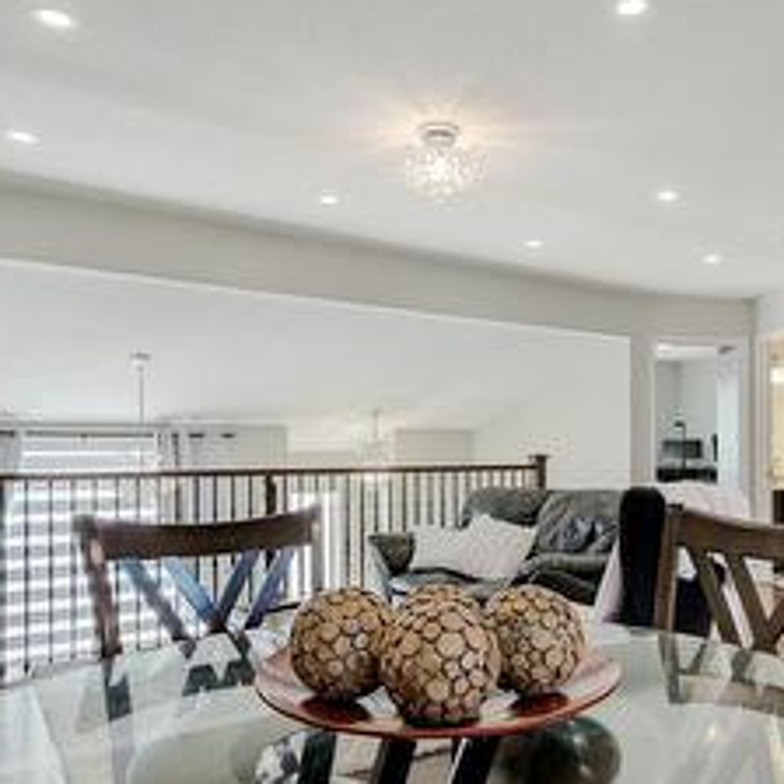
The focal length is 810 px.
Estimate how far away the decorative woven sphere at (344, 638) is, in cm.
107.6
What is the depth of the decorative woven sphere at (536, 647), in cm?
110.4
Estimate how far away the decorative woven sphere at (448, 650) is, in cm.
99.4
